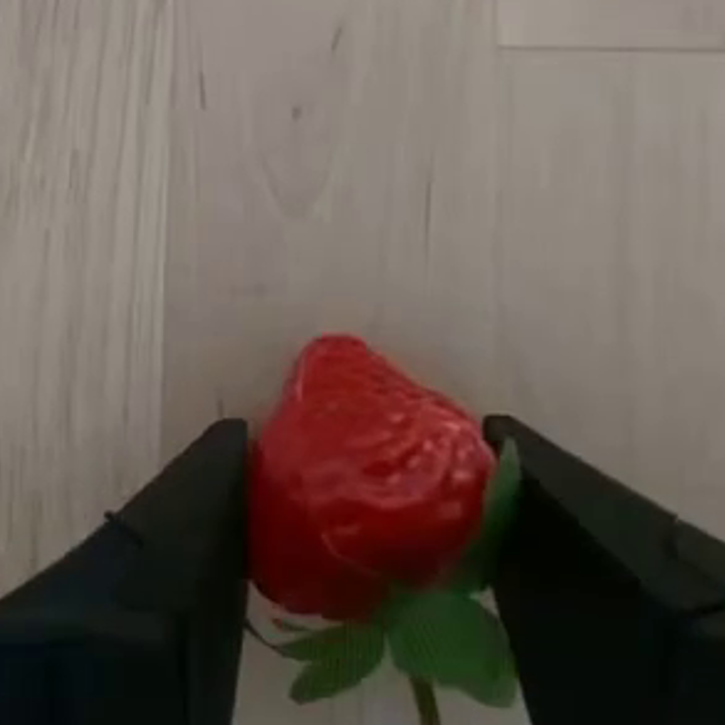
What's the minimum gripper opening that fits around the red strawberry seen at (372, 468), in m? Around 0.026 meters
